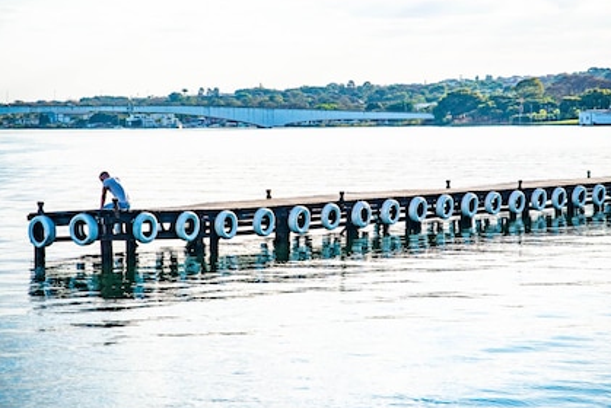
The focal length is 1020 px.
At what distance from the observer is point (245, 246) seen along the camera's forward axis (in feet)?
144

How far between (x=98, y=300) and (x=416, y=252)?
15.3m

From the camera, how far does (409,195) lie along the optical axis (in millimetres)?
49424

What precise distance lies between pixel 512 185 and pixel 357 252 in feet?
59.0

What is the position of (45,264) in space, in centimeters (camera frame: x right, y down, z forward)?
(-989, 230, 3907)

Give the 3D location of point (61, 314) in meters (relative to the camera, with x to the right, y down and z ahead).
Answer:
(-6.87, 3.11, 28.96)

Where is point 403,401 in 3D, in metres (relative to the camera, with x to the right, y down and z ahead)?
(1.90, 3.83, 19.87)

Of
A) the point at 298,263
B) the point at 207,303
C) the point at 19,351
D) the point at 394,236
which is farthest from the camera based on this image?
the point at 394,236

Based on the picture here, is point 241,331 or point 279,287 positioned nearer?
point 241,331

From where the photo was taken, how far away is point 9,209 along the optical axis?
6632 centimetres

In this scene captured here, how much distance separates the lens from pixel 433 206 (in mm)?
50231

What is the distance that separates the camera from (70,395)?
20460 millimetres

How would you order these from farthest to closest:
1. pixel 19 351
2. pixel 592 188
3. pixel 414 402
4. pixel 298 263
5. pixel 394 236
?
pixel 592 188, pixel 394 236, pixel 298 263, pixel 19 351, pixel 414 402

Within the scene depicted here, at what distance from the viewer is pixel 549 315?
27814mm

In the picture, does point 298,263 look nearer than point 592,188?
Yes

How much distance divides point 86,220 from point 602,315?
63.2 feet

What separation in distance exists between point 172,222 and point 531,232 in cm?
1868

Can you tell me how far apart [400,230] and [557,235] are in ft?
24.5

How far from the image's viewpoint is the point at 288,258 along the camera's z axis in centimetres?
4032

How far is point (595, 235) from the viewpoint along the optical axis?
158 feet

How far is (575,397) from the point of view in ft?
65.2

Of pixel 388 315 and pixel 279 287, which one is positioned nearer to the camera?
pixel 388 315

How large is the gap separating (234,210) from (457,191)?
14.8m
